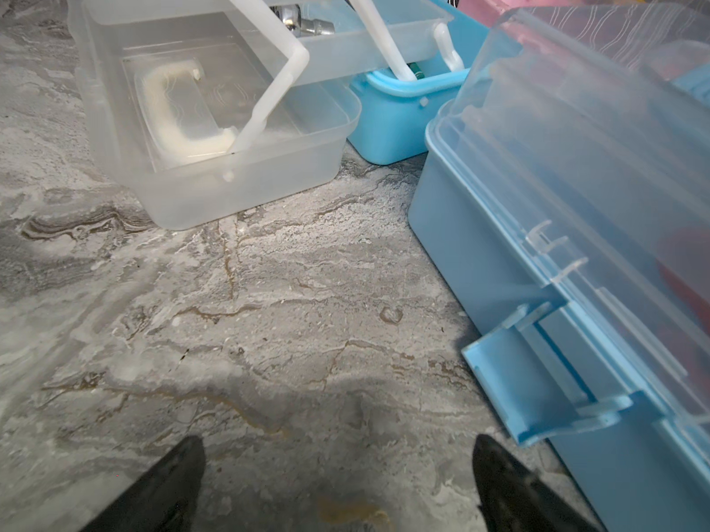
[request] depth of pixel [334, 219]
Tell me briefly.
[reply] About 8.3 in from the camera.
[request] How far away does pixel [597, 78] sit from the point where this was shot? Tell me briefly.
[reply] That's 4.2 in.
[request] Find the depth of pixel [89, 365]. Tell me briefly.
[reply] Its depth is about 5.6 in.
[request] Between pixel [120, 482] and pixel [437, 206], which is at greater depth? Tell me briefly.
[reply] The more distant is pixel [437, 206].
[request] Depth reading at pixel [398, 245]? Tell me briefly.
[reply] Approximately 8.2 in.
